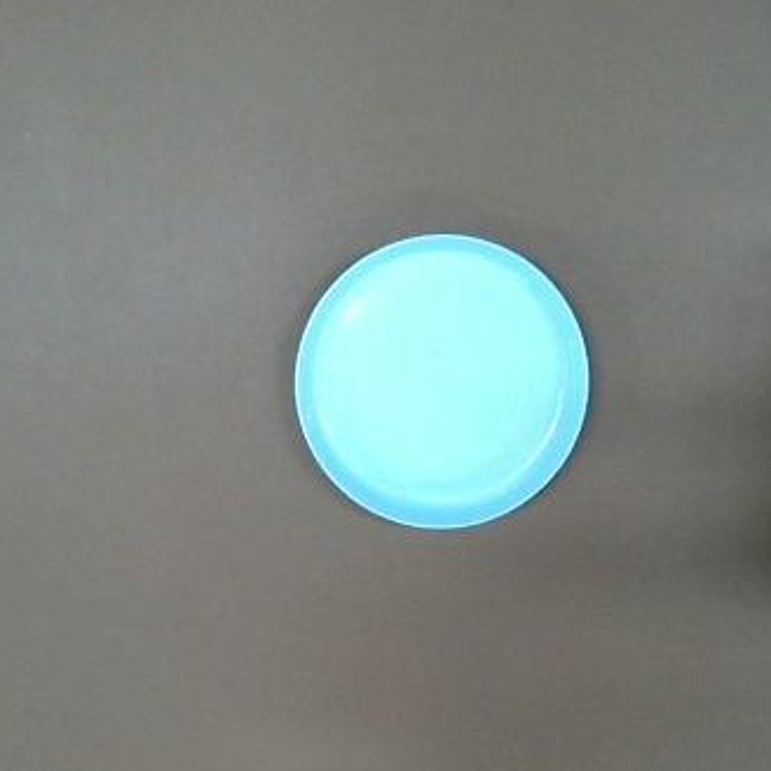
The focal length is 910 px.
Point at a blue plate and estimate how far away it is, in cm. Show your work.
Position in the image: (444, 380)
Edge pixels: (441, 235), (441, 528)
Size in pixels = 528 - 235 = 293 px
Actual size: about 18.6 cm
Distance from the camera = focal length * actual size / size in pixels = 910 * 18.6 / 293 = 57.8 cm
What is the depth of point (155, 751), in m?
0.656
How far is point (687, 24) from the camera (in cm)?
54.4
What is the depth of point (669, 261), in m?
0.571
